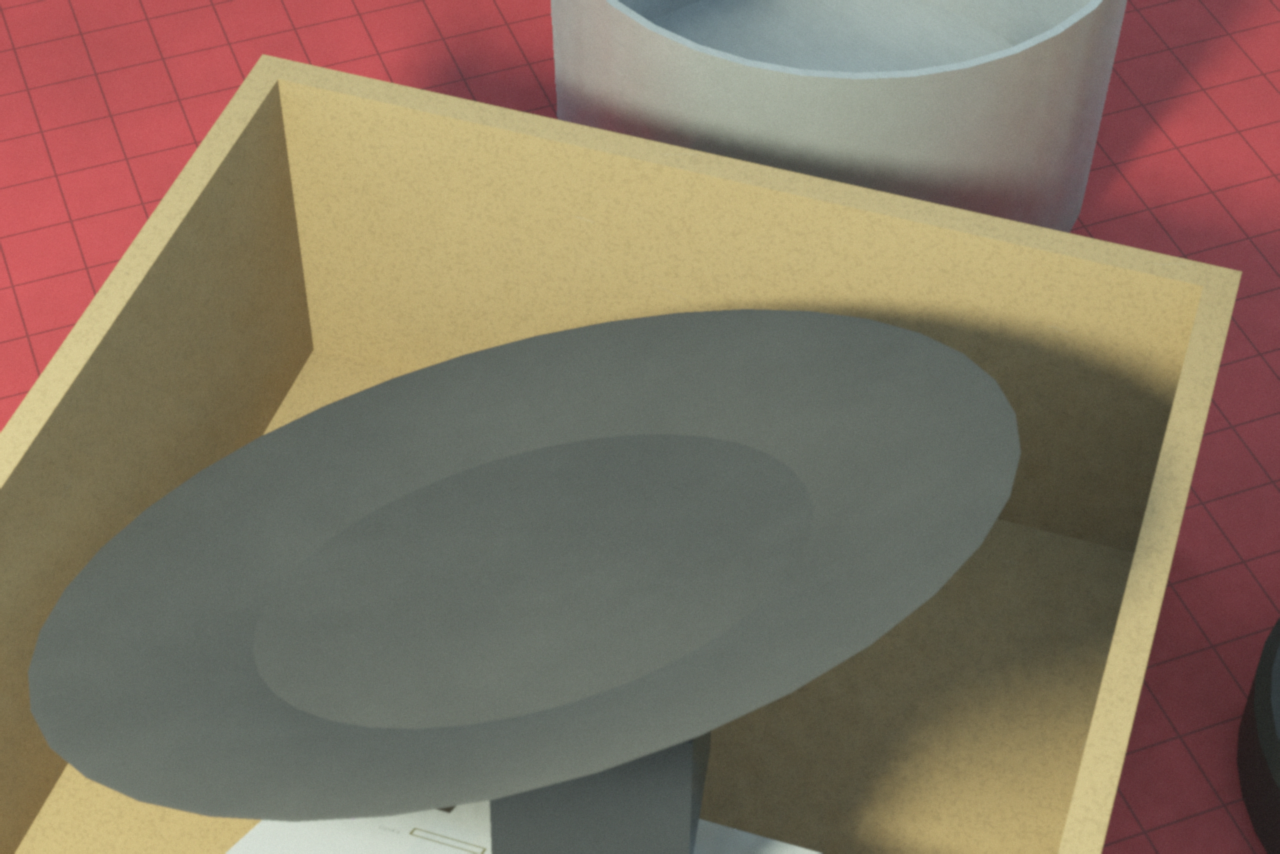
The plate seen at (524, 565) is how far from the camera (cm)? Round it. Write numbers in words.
sixty-two centimetres
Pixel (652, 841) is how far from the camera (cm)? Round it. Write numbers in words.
fifty-nine centimetres
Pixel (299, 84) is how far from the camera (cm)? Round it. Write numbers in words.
seventy-five centimetres
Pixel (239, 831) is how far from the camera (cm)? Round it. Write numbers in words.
seventy centimetres
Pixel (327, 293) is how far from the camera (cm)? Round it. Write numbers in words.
eighty-one centimetres
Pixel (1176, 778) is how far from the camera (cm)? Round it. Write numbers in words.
seventy-two centimetres
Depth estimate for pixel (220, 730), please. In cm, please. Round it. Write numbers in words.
fifty-six centimetres
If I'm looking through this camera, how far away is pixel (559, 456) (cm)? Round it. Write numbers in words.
sixty-seven centimetres
